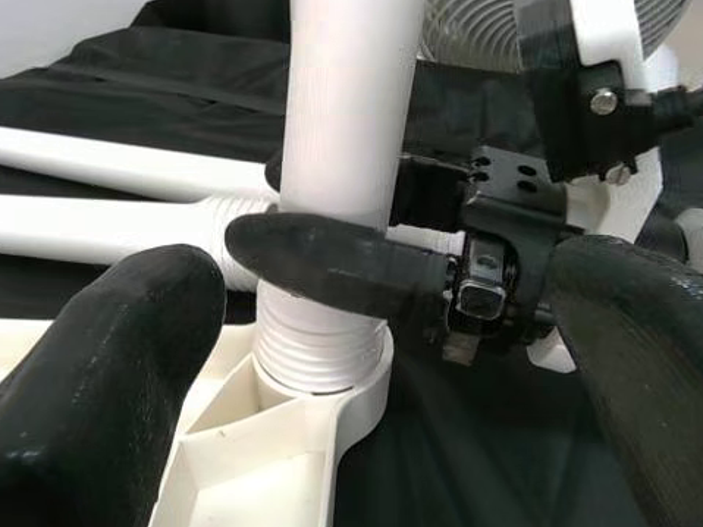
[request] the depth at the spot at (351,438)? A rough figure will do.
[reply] 9 inches.
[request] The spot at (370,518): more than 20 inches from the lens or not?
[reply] No.
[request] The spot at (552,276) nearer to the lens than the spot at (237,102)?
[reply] Yes.
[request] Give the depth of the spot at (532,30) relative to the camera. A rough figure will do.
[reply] 6 inches.
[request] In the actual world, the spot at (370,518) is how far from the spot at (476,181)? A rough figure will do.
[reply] 5 inches.
